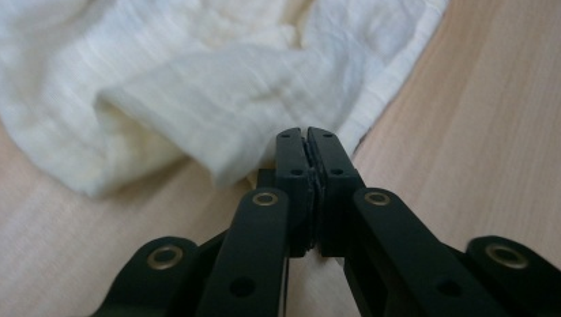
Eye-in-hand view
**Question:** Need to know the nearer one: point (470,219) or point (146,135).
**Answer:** point (146,135)

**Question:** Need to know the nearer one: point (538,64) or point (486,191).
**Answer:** point (486,191)

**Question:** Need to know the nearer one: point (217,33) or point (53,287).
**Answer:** point (53,287)

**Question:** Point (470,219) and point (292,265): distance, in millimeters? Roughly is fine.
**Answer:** 78 mm

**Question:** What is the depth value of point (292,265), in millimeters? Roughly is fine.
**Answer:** 104 mm

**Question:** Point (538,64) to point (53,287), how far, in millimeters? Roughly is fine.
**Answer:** 234 mm

